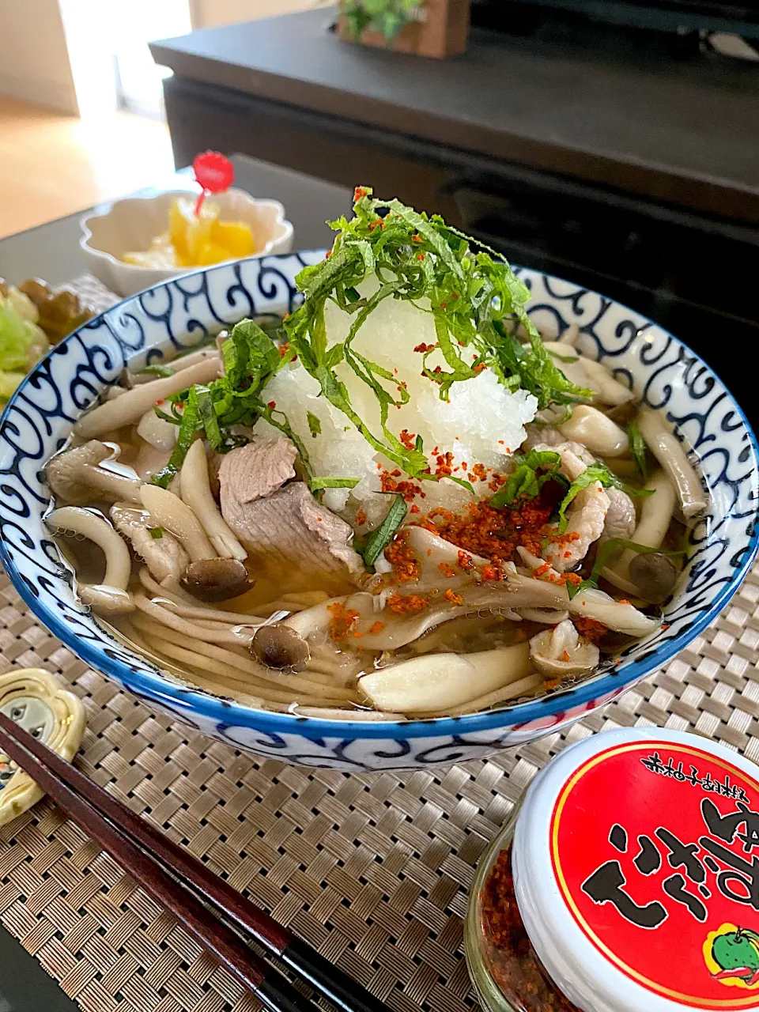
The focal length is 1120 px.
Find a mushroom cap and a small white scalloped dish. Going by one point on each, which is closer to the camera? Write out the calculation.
Mushroom cap: at (216, 579), depth ≈ 28.4 cm
Small white scalloped dish: at (154, 220), depth ≈ 47.9 cm
Depths: 28.4 < 47.9
Answer: mushroom cap
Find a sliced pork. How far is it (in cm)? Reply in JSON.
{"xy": [289, 532], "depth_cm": 28.9}
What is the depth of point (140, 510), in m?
0.307
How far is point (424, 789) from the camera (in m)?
0.281
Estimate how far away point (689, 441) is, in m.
0.315
